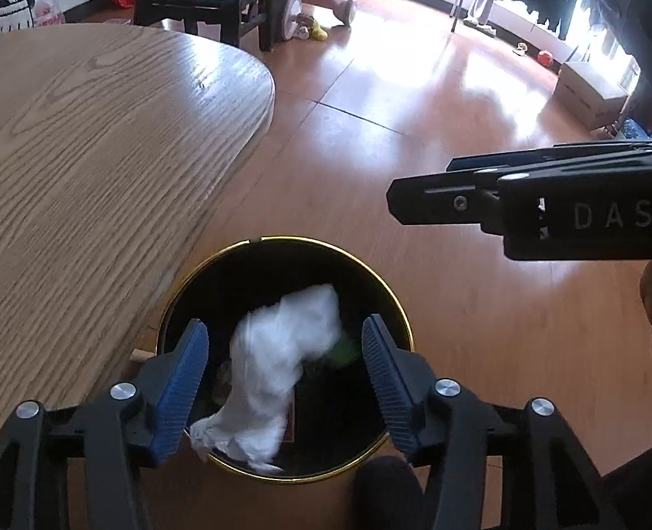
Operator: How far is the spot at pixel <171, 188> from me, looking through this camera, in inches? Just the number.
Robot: 5.4
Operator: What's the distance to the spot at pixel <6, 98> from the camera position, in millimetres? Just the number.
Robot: 151
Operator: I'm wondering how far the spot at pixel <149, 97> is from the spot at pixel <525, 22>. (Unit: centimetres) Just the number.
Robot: 336.3
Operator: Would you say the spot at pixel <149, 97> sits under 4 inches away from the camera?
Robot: no
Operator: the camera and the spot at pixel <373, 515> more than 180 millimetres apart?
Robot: yes
